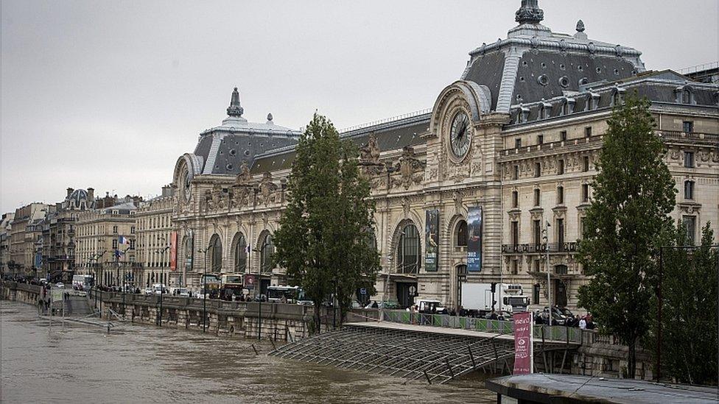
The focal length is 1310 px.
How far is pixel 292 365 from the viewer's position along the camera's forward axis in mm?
79938

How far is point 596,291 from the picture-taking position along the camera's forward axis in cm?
6284

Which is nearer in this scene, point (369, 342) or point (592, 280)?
point (592, 280)

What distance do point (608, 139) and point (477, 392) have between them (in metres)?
14.1

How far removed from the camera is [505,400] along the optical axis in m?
38.3

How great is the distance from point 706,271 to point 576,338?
473 inches

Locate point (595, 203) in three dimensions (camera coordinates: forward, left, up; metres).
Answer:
(64.00, -11.57, -0.07)

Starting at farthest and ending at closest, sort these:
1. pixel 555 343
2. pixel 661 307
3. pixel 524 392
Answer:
pixel 555 343 → pixel 661 307 → pixel 524 392

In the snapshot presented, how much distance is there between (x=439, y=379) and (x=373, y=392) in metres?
4.37

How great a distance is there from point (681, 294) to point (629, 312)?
563 centimetres

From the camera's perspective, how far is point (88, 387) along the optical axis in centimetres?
7038

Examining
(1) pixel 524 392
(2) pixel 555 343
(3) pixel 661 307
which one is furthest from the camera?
(2) pixel 555 343

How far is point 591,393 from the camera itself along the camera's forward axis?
1398 inches

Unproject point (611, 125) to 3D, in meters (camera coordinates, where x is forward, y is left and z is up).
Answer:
(64.81, -12.48, 3.80)

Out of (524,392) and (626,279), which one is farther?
(626,279)

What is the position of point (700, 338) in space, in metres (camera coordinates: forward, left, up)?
(55.34, -14.46, -5.77)

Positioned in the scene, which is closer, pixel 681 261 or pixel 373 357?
pixel 681 261

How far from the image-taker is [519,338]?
57.2m

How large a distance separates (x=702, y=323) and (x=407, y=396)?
14.9 meters

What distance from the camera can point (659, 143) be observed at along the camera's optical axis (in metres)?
64.4

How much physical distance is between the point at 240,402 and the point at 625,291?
757 inches

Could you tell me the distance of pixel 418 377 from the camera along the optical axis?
226 feet

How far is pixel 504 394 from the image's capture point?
38.1 metres
